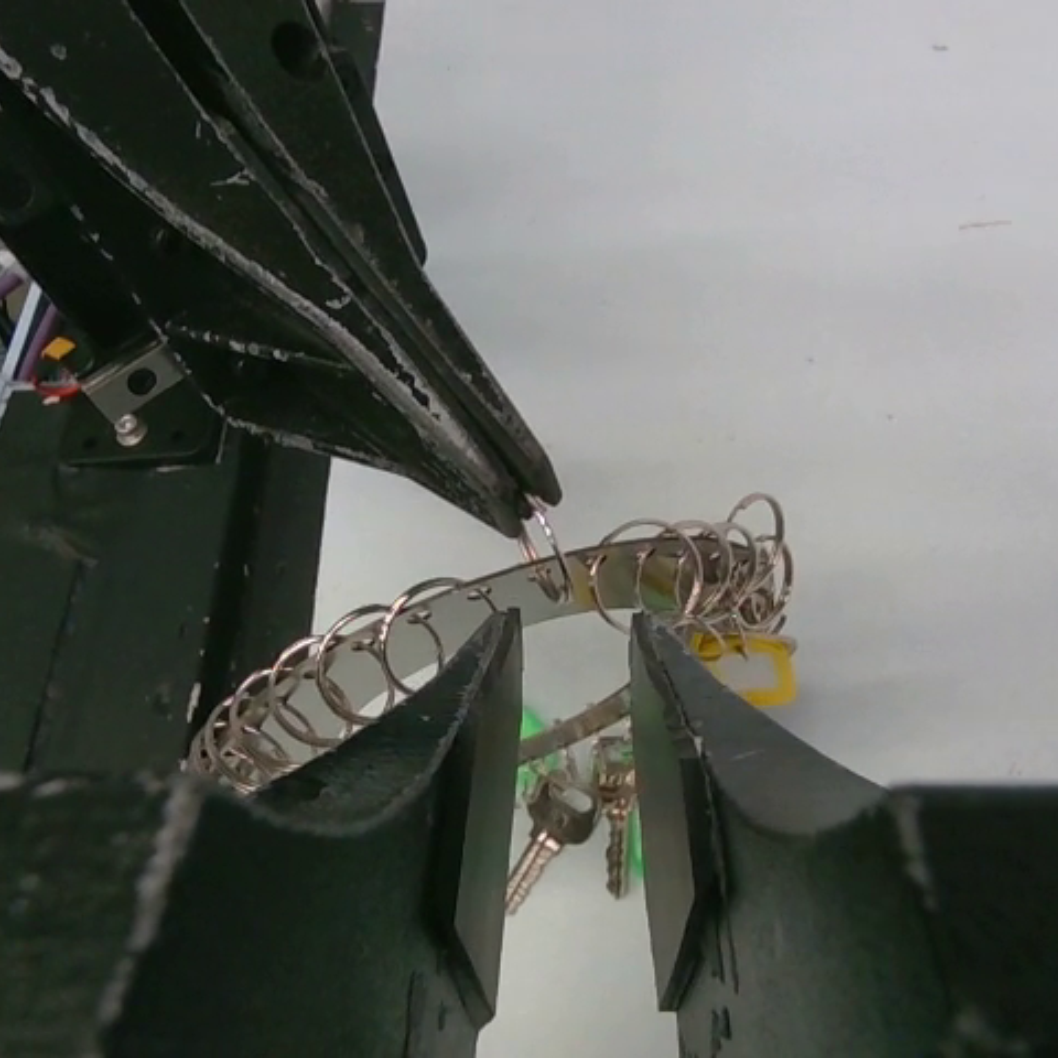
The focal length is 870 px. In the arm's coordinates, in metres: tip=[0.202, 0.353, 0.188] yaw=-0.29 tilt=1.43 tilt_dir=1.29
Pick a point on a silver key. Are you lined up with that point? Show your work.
Silver key: at (563, 810)
Where the gripper would land, going straight down: (601, 839)
Offset right in the picture ≈ -0.013 m
Offset up in the picture ≈ 0.008 m
Picture right, in the arm's axes = (cos(yaw), sin(yaw)) = (cos(-0.29), sin(-0.29)) = (0.958, -0.286)
Picture up, in the arm's axes = (-sin(yaw), cos(yaw)) = (0.286, 0.958)
Move = offset right · picture right + offset up · picture up = -0.013 · (0.958, -0.286) + 0.008 · (0.286, 0.958) = (-0.010, 0.011) m
New position = tip + move = (0.202, 0.353) + (-0.010, 0.011) = (0.192, 0.364) m
Distance to move = √((-0.010)² + 0.011²) = 0.015 m
Lined up (within 0.02 m)? 0.015 < 0.02, so yes
